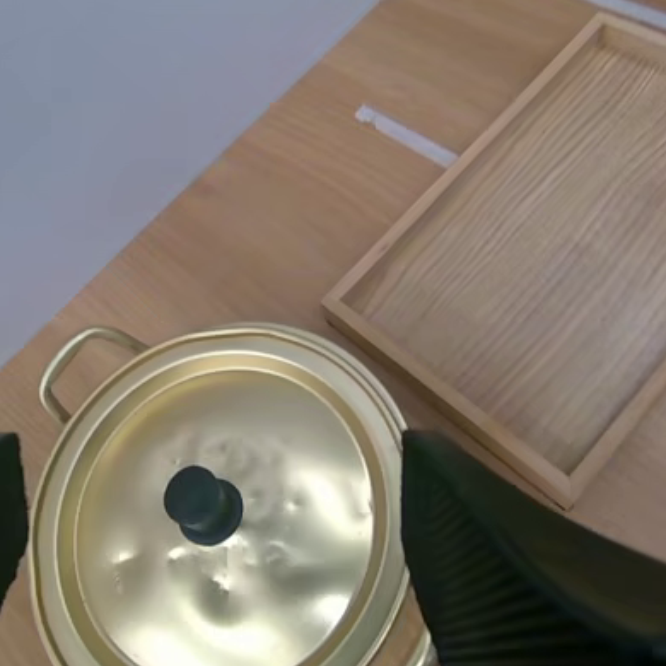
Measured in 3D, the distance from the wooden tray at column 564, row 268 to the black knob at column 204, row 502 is 23.0 cm.
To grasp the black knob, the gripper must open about 3.3 cm.
